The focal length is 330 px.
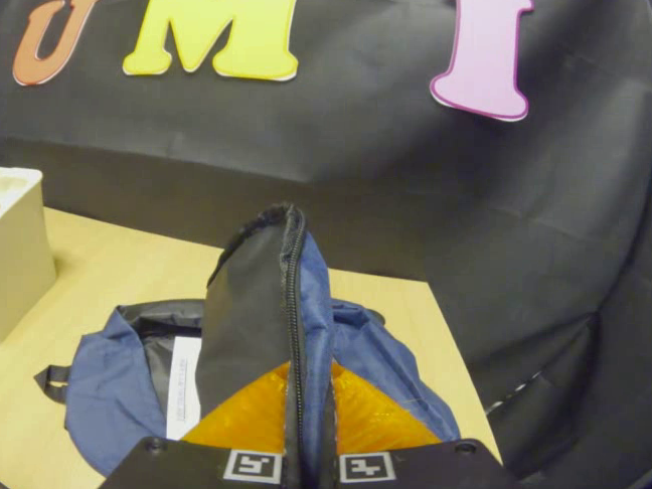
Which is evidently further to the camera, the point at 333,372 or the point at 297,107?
the point at 297,107

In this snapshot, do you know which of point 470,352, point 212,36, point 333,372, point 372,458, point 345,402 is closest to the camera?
point 372,458

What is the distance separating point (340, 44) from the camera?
1.395ft

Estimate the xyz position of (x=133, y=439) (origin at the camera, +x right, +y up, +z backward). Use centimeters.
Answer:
(-17.0, -20.0, -20.9)

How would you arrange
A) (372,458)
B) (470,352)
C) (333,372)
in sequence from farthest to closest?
(470,352) > (333,372) > (372,458)

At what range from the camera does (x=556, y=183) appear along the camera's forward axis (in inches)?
18.31

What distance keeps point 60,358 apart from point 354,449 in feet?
1.314

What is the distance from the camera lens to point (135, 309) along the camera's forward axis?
1.191 feet

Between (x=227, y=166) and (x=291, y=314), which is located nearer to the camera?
(x=291, y=314)

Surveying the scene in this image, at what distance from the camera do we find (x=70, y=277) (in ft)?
1.390

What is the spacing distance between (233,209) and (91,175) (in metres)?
0.346

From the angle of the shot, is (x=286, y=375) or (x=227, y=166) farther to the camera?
(x=227, y=166)

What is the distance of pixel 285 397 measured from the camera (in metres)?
0.108

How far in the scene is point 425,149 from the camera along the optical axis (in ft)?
1.569

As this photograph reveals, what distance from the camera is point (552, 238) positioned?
505 millimetres

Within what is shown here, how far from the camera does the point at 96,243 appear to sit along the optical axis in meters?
0.531

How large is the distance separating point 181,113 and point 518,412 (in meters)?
1.058

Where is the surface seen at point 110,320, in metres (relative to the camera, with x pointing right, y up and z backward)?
(-0.262, -0.105, -0.332)

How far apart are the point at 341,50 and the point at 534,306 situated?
63.2cm

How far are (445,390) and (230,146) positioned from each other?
1.733 feet

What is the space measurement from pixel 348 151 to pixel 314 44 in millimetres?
205

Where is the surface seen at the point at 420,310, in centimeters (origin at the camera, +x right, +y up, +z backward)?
(16.4, -12.7, -54.7)

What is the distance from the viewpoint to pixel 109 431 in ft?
0.673
